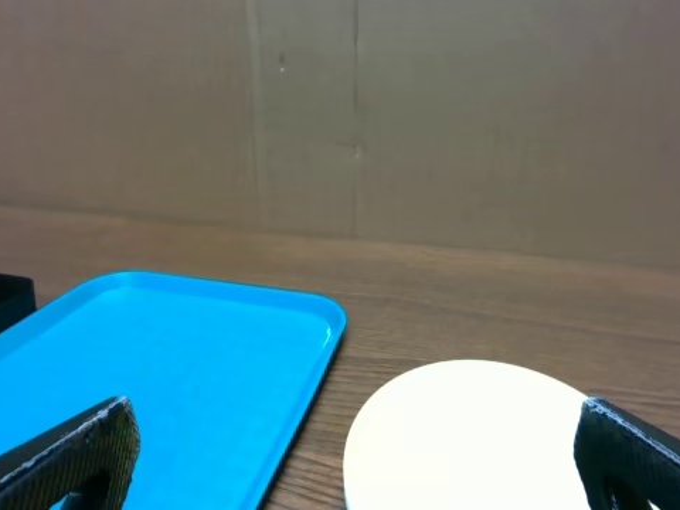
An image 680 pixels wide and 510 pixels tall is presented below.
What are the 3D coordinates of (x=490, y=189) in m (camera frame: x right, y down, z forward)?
(0.192, -0.084, 0.578)

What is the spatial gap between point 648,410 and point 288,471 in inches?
10.70

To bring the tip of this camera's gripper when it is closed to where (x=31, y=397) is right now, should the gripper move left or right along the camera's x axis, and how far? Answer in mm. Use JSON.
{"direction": "left", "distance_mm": 248}

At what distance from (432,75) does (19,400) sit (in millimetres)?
522

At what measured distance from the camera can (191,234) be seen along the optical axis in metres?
0.684

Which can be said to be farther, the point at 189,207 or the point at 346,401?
the point at 189,207

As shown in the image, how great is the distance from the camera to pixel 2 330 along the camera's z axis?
0.423 metres

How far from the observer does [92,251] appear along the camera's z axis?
2.090 ft

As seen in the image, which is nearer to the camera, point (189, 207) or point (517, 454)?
point (517, 454)

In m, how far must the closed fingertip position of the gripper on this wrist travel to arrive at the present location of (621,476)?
0.050

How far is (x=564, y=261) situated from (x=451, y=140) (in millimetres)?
210

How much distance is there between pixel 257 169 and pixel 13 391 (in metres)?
0.395

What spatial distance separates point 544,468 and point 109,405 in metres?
0.293

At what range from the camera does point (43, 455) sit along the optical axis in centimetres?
6.9

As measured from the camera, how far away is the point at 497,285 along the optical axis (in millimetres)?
523

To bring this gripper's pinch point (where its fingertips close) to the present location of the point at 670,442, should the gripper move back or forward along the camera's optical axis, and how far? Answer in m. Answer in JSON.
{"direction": "back", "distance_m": 0.026}

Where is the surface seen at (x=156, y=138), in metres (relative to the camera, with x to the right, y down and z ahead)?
(-0.271, -0.174, 0.687)

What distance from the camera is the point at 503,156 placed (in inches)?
21.98

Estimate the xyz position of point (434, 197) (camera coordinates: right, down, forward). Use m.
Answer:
(0.125, -0.076, 0.603)

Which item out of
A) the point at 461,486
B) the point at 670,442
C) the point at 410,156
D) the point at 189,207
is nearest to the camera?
the point at 670,442

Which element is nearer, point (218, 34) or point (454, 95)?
point (454, 95)

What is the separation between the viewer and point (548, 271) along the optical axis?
54.9cm

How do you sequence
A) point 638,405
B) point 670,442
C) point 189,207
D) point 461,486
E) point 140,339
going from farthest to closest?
point 189,207
point 140,339
point 638,405
point 461,486
point 670,442

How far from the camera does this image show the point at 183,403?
36.0 centimetres

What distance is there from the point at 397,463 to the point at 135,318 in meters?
0.312

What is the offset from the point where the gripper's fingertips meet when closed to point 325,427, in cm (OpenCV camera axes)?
(-1.3, 9.2, 24.3)

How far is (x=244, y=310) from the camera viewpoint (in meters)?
0.478
